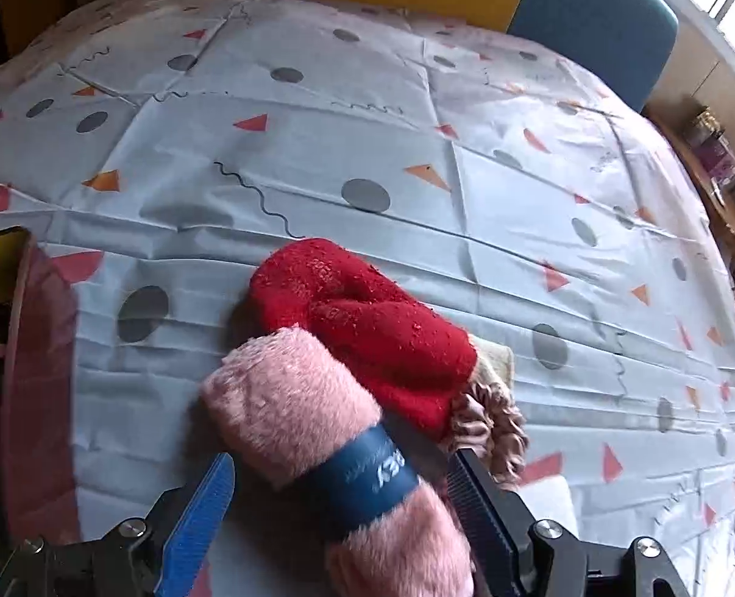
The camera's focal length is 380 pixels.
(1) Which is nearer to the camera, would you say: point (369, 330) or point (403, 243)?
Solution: point (369, 330)
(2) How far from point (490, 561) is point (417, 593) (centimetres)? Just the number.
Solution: 4.8
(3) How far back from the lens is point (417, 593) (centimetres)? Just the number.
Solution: 9.8
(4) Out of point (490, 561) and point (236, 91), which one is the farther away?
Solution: point (236, 91)
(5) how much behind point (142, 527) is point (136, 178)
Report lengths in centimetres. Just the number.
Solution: 13.1
